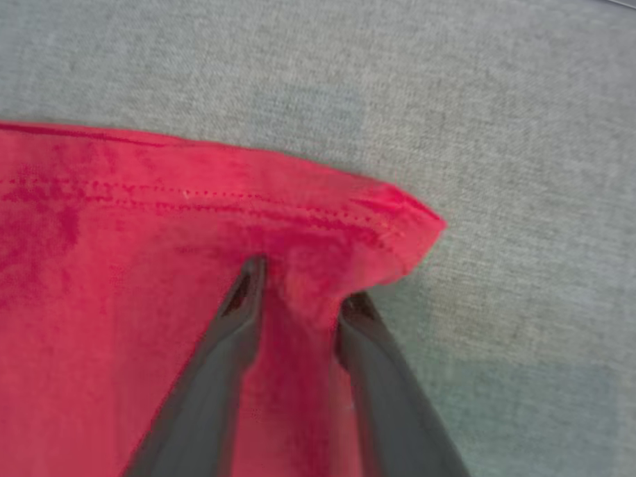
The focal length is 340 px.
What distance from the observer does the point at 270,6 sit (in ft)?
0.34

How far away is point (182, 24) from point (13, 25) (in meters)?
0.06

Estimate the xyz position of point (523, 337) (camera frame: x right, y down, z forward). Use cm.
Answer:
(5.9, 2.8, 10.3)

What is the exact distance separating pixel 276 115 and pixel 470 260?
7.3 centimetres

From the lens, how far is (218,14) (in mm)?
105

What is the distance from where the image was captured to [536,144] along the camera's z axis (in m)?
0.11

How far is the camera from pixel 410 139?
10.7 cm

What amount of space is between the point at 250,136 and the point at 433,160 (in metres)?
0.06

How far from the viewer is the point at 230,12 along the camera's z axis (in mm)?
105

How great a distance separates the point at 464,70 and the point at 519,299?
70 mm

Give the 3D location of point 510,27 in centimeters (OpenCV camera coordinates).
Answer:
(5.8, -6.4, 10.6)

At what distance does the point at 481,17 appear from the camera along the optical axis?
0.11 metres

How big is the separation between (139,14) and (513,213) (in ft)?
0.44

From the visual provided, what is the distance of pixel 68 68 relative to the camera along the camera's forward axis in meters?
0.10

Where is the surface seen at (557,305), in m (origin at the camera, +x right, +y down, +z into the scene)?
(0.070, 0.019, 0.106)

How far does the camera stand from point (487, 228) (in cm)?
10.5

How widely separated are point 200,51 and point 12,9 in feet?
0.24

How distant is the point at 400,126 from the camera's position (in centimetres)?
10.7
